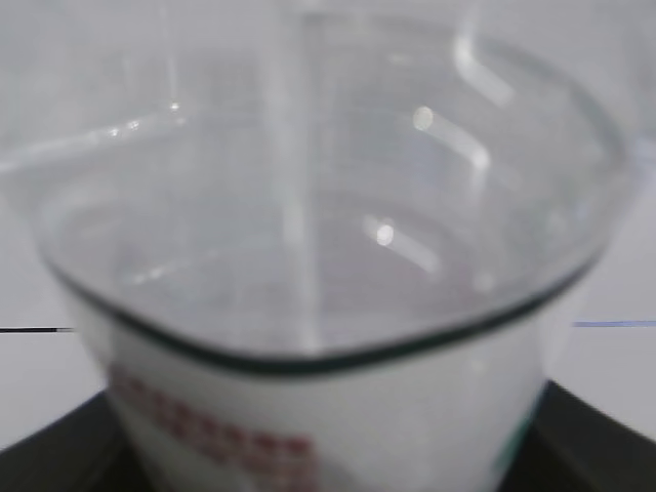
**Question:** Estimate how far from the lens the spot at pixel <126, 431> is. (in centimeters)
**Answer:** 7.2 centimeters

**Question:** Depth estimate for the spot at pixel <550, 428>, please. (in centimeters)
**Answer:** 7.2 centimeters

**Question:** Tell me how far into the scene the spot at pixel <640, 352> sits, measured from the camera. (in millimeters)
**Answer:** 221 millimeters

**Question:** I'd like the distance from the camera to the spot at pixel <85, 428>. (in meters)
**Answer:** 0.072 meters

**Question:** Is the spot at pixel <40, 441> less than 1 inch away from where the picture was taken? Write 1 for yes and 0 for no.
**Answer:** 0

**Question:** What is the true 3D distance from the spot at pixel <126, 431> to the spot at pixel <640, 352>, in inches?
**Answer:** 8.8 inches

